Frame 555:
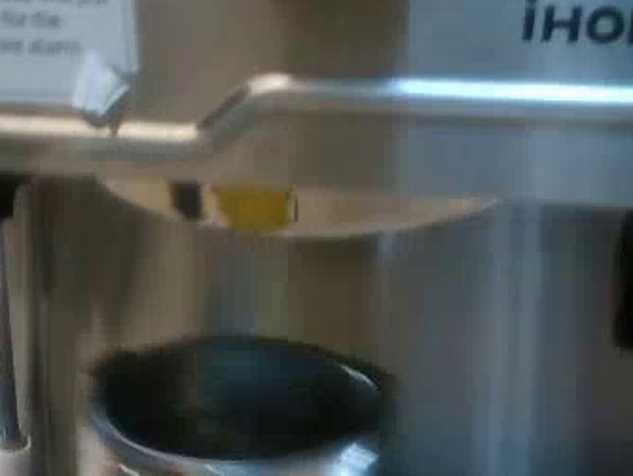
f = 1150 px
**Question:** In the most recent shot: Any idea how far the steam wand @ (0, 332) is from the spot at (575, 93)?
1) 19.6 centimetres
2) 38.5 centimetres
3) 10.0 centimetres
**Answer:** 1) 19.6 centimetres

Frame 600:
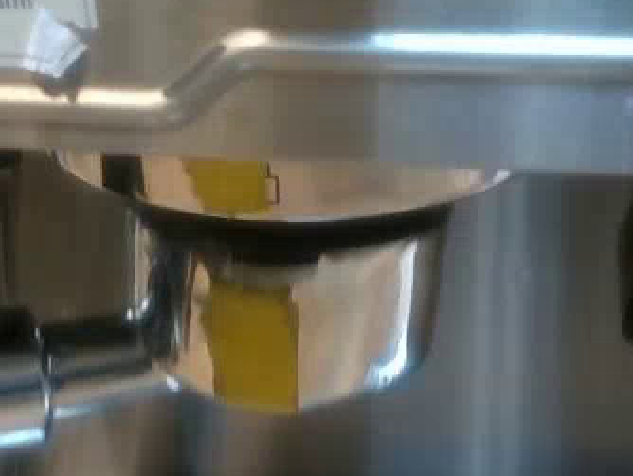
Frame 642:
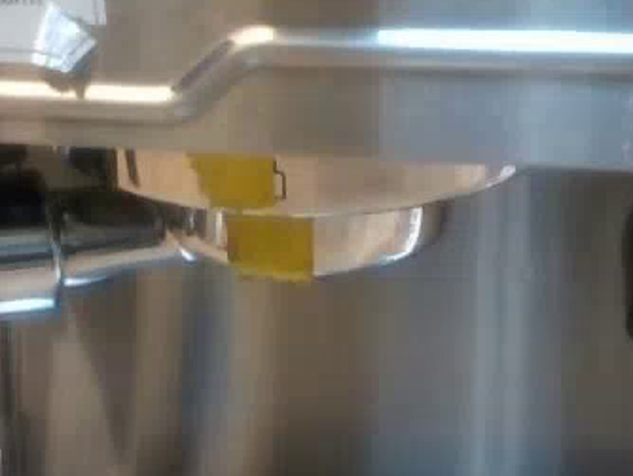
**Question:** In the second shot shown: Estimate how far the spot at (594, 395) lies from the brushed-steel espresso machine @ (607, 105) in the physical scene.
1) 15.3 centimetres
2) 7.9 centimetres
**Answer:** 1) 15.3 centimetres

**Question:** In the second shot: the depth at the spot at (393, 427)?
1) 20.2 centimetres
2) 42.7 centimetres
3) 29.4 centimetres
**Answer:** 3) 29.4 centimetres

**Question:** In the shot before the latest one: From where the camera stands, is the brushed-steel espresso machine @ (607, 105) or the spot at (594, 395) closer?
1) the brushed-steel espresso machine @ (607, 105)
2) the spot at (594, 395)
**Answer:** 1) the brushed-steel espresso machine @ (607, 105)

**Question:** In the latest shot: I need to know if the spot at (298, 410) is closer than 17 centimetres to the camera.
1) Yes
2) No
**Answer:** 2) No

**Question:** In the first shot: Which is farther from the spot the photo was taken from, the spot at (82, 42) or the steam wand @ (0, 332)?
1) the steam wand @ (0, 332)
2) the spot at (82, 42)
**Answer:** 1) the steam wand @ (0, 332)

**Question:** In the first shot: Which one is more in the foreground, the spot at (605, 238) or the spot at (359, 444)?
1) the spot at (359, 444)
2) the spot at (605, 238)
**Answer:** 1) the spot at (359, 444)

